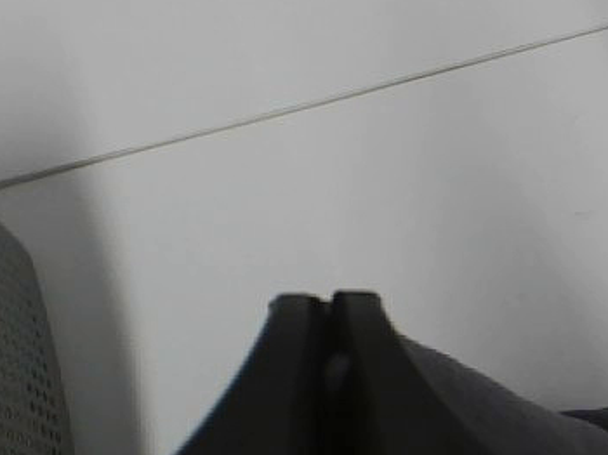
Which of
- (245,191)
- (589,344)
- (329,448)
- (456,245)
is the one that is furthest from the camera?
(245,191)

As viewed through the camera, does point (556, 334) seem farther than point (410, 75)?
No

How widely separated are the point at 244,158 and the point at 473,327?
0.19 metres

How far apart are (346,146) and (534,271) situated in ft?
0.48

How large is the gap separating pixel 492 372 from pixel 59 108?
0.35 meters

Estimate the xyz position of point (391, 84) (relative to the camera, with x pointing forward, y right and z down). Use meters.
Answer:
(0.585, 0.061, -0.099)

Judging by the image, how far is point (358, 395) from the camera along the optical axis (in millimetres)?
94

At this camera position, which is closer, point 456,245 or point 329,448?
point 329,448

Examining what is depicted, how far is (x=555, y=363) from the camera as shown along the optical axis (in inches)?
19.30

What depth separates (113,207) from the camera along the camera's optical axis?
0.58 metres

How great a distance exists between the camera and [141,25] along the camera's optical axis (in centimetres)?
64.5

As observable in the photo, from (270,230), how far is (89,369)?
0.450 feet

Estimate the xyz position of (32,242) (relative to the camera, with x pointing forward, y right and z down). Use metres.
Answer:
(0.582, -0.181, 0.009)

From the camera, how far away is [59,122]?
2.034 ft

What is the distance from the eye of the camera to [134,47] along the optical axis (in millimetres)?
637

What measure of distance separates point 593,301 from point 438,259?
0.300 ft

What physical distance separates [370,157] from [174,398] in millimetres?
193

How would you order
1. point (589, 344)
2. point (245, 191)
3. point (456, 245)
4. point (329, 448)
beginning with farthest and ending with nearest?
point (245, 191) → point (456, 245) → point (589, 344) → point (329, 448)

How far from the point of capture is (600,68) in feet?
1.84

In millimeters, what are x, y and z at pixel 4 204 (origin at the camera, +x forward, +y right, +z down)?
(598, -206, -17)

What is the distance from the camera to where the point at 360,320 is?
0.11m

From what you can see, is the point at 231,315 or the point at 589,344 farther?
the point at 231,315

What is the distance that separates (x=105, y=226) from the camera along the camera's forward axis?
0.58 m
